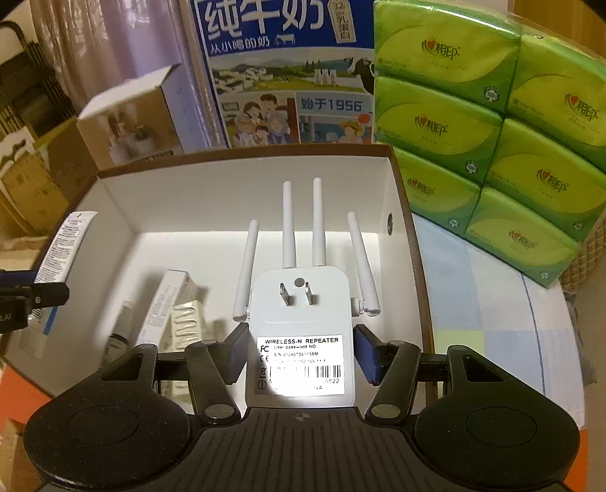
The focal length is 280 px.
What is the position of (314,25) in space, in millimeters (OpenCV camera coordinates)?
(13, -256, 226)

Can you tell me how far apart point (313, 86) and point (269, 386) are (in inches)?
12.54

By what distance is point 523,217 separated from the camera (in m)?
0.22

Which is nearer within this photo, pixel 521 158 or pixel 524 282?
pixel 521 158

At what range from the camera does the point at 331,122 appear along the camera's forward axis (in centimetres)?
32.9

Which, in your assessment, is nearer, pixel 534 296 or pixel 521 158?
pixel 521 158

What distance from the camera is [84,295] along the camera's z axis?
26.0 centimetres

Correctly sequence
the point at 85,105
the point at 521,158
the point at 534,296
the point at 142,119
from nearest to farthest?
1. the point at 521,158
2. the point at 534,296
3. the point at 142,119
4. the point at 85,105

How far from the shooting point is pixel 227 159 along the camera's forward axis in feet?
0.83

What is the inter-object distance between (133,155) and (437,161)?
36.6 centimetres

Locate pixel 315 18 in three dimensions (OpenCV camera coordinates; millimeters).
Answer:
(13, -261, 219)

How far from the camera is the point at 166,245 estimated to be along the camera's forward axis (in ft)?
1.11

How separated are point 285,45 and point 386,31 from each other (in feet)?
0.41

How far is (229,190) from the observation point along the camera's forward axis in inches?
11.14

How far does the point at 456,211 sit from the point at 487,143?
0.311 feet

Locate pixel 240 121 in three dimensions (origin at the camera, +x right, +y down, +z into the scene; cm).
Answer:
(-8.6, -19.5, 35.3)

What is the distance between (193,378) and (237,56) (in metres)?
0.35

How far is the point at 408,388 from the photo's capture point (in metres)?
0.07

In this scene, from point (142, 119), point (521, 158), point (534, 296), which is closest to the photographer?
point (521, 158)

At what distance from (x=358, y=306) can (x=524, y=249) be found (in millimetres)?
241

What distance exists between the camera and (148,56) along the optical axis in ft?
3.03

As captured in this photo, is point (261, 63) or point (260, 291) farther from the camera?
point (261, 63)

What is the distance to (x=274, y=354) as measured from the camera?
12.6cm
